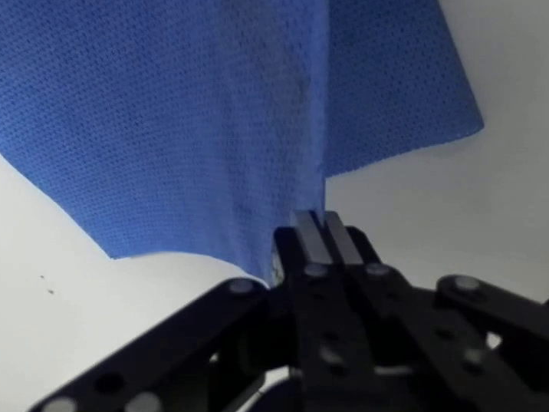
The spot at pixel (x=398, y=300) is at a depth of 117 mm.
Relative to the camera, the spot at pixel (x=439, y=254) sits at a depth of 330 mm.
The spot at pixel (x=256, y=90) sits 236 mm from the camera.
Going straight from the spot at pixel (x=439, y=254) to the spot at pixel (x=449, y=130) covers 95 mm.
